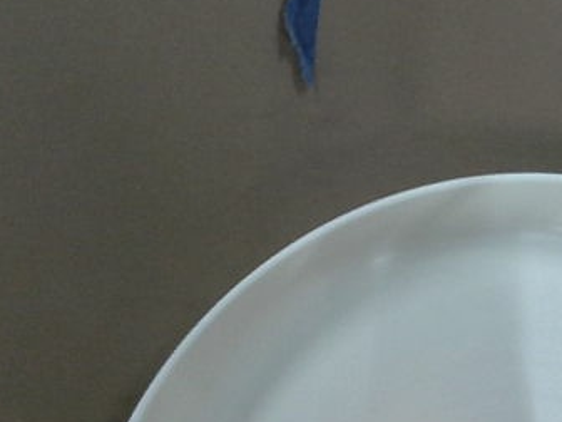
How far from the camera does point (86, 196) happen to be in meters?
0.181

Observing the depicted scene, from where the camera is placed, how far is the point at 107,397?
178mm

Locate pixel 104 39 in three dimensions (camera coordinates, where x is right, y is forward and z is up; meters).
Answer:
(-0.040, 0.183, 0.040)

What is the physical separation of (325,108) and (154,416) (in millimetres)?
76

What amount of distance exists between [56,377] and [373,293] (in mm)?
72

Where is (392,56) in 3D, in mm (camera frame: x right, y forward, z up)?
(26, 180, 36)

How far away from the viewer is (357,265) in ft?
0.542

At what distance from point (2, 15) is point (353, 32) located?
0.264ft

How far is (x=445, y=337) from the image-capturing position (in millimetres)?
171

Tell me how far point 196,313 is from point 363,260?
0.133 ft

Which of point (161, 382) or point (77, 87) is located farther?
point (77, 87)

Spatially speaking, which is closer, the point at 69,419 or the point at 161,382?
the point at 161,382

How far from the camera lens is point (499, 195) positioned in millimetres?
161

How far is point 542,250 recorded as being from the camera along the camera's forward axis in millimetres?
169

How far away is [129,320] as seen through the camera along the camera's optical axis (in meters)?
0.179

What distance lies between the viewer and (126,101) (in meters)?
0.182

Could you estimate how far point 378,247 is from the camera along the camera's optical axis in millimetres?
164

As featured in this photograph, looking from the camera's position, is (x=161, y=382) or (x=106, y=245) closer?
(x=161, y=382)

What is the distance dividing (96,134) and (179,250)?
3.2 cm

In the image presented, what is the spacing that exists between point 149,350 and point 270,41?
0.247ft

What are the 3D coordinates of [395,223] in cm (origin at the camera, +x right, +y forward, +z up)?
(2.4, 16.2, -0.3)
